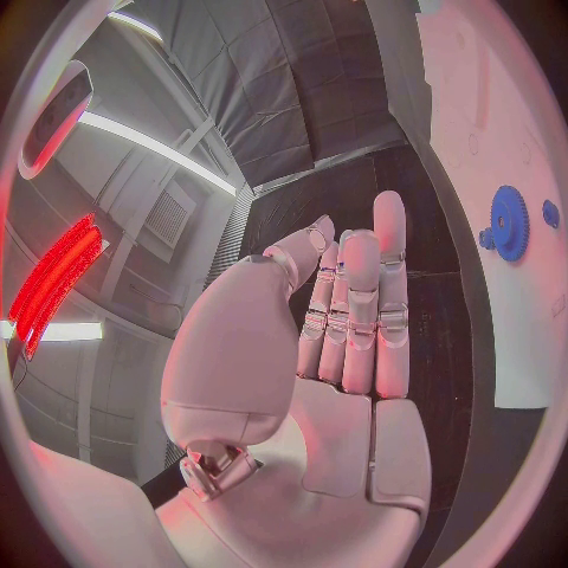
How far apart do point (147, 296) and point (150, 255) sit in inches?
13.03

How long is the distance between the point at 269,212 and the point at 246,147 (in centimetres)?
42.6

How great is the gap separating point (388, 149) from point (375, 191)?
0.313 m

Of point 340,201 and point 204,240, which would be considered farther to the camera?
point 204,240

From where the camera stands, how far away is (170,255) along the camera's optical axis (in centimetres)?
142.3

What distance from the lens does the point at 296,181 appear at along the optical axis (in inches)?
44.14

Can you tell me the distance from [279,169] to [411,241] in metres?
0.943

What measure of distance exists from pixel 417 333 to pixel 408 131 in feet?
2.020

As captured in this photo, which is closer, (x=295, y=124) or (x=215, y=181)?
(x=295, y=124)

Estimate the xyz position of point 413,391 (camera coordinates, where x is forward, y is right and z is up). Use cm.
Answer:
(49.2, 52.5, -35.1)

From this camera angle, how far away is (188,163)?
3.805 feet

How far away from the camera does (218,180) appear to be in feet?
4.921

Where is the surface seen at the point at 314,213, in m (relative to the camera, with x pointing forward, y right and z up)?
(0.936, 0.165, 0.351)

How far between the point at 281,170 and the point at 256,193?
1.262 ft

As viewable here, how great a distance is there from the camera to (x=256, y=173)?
3.752ft

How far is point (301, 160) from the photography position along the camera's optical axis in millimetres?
976

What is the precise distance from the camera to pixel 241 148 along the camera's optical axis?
3.201ft

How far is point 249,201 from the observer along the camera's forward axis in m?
1.406

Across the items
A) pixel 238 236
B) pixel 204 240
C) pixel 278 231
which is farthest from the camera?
pixel 204 240

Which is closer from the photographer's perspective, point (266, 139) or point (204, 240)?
point (266, 139)

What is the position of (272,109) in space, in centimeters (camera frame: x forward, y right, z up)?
(71.9, -8.2, 81.4)

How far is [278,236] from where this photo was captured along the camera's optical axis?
1.040 m

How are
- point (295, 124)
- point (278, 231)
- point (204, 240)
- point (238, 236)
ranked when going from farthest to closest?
point (204, 240), point (238, 236), point (278, 231), point (295, 124)
